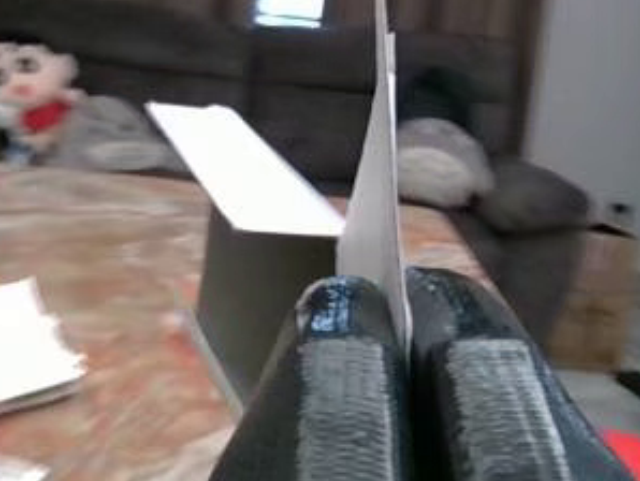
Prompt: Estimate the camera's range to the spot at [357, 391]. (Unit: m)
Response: 0.066 m

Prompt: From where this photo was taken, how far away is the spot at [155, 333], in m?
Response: 0.625 m

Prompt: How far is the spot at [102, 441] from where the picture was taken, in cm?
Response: 47.6 cm

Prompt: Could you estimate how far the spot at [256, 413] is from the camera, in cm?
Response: 6.8 cm

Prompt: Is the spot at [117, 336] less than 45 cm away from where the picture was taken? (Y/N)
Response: N

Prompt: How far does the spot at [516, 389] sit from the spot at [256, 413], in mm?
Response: 20 mm

